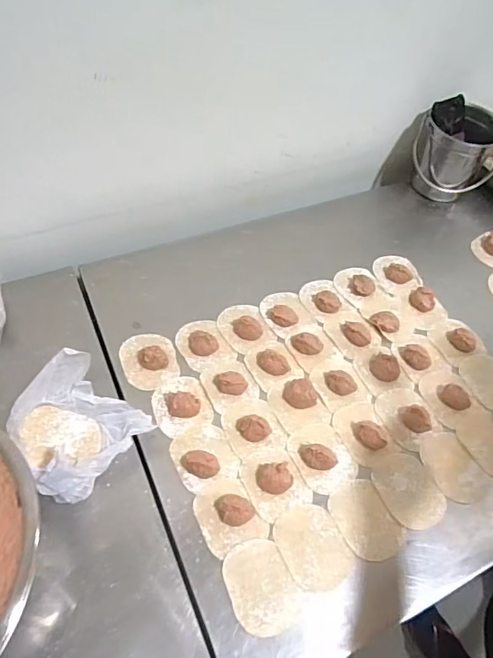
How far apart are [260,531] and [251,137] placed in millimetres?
604

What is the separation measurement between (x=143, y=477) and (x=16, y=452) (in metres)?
0.160

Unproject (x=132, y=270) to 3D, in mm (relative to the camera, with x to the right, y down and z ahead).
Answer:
(-179, -90, 715)

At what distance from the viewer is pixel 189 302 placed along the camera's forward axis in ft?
2.304

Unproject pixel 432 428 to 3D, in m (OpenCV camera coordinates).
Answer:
(0.252, 0.135, 0.620)

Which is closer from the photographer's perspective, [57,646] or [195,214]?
[57,646]

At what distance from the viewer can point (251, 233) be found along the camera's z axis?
0.779m

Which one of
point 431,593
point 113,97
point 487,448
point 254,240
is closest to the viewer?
point 431,593

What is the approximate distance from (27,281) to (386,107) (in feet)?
2.298

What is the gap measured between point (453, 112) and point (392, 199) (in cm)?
18.0

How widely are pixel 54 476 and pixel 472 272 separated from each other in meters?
0.724

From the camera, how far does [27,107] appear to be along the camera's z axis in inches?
24.19

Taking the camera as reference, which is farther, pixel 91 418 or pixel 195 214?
pixel 195 214

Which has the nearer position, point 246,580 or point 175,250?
point 246,580

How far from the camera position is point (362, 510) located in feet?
1.793

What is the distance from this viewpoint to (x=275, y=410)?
611 mm

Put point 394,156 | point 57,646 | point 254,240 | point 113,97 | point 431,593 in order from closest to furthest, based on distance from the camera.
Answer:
point 57,646 → point 431,593 → point 113,97 → point 254,240 → point 394,156

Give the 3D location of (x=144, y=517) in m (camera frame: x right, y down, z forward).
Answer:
(-0.118, 0.217, 0.528)

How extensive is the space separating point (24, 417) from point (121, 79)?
0.490 metres

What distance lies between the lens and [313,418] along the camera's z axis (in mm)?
609

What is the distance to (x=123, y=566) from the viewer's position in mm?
501

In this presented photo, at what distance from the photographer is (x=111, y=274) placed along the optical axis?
0.712 m

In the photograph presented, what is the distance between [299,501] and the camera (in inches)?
21.51
